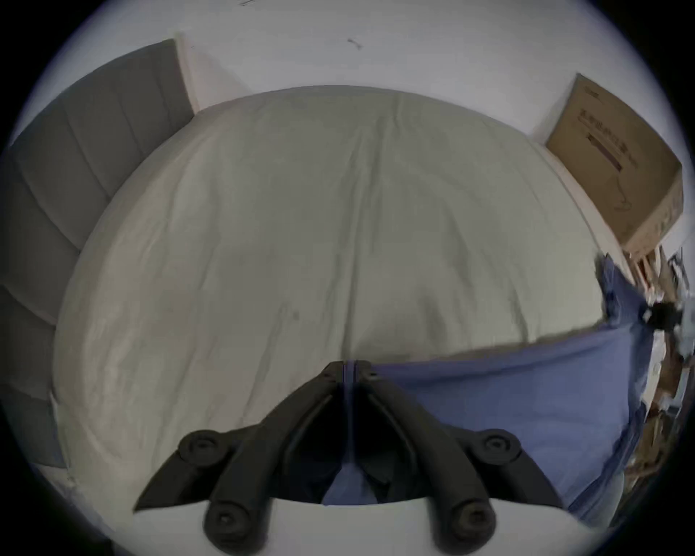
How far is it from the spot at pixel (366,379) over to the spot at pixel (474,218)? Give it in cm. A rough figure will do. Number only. 21
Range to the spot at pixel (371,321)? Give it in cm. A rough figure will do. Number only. 14
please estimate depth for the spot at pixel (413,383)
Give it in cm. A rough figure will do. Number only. 13
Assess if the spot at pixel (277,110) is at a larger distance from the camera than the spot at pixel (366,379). Yes
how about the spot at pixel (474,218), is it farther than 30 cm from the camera No
